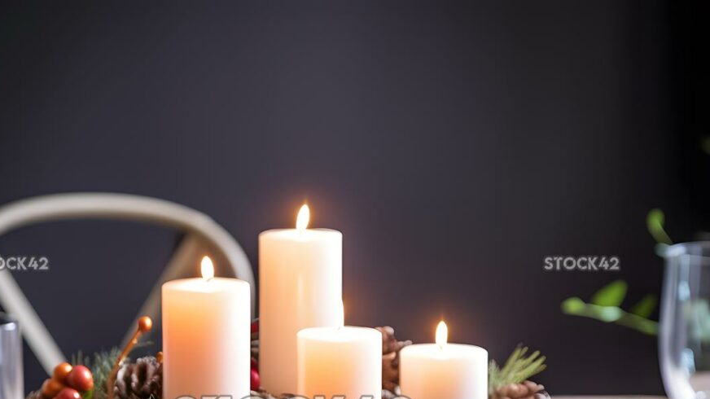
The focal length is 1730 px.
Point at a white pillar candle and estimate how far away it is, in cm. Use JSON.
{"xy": [295, 293], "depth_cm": 150.2}
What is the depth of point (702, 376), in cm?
180.2
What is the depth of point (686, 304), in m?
1.801
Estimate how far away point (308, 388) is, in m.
1.399
